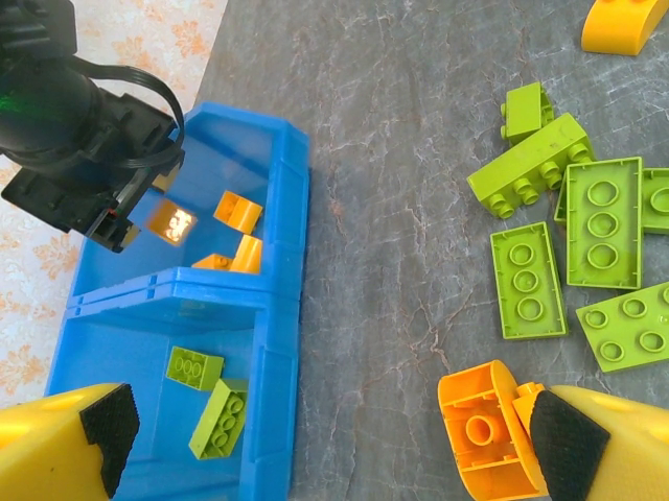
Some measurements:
Say the depth of the spot at <320, 113>. I need it in metres. Answer: 0.41 m.
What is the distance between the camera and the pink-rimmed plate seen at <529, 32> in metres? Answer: Not in view.
Give the pixel coordinates of a rounded orange brick. Answer: <486, 428>
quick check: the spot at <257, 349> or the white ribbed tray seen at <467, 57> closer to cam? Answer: White ribbed tray not visible.
